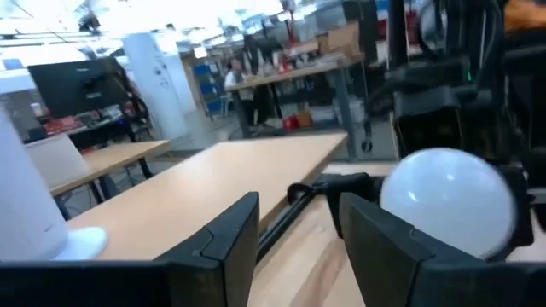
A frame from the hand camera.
What's the distance from my viewpoint to the surface at x=159, y=183?
Answer: About 1.084 m from the camera.
Hey, which is nearer the camera, the surface at x=214, y=253 or the surface at x=225, y=149?
Answer: The surface at x=214, y=253 is closest.
Depth check: is the surface at x=296, y=190 in front of the surface at x=96, y=48 from the camera's point of view? Reply YES or NO.
Answer: YES
How far does the camera sit from the surface at x=198, y=93?
Answer: 5.201 m, roughly.
If I'm looking through this camera, how far away is the surface at x=374, y=208?
Answer: Maybe 0.090 m.
